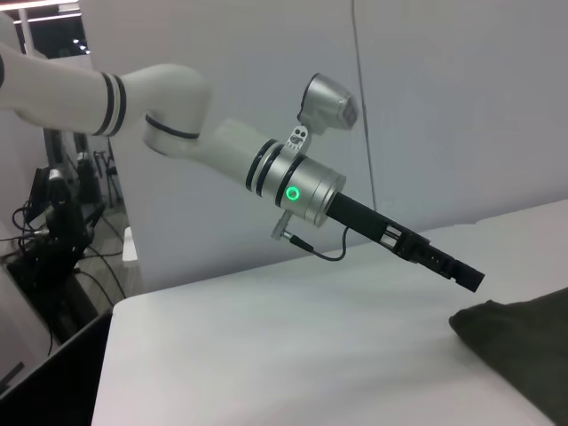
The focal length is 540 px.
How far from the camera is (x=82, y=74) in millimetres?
458

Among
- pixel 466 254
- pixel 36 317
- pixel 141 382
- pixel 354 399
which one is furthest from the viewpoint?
pixel 36 317

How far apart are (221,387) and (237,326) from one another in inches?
5.20

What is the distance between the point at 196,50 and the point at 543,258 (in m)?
0.550

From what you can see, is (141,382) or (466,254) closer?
(141,382)

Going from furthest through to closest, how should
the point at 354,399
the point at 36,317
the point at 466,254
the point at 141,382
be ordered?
the point at 36,317, the point at 466,254, the point at 141,382, the point at 354,399

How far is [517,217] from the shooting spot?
89.5 centimetres

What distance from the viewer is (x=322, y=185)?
50.4cm

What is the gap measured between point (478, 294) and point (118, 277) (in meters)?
1.463

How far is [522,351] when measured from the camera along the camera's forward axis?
1.626ft

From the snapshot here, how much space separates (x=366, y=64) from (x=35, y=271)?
120.7 centimetres

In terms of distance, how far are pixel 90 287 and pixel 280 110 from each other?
1311mm

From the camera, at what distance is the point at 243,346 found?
1.978 feet

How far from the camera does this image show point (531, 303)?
0.591m

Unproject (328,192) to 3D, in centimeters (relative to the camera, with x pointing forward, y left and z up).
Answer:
(50.3, -3.7, 2.2)

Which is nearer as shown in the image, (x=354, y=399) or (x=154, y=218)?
(x=354, y=399)

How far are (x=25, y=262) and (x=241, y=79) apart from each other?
1101 mm

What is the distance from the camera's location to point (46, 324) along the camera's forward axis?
65.07 inches

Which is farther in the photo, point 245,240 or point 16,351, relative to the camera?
point 16,351

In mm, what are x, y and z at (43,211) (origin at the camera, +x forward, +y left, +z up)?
(1452, 657, 10)

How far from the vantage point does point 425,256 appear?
51.0 cm

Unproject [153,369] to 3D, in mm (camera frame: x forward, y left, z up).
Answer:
(586, 147, -167)

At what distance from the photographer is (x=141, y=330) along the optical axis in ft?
2.258
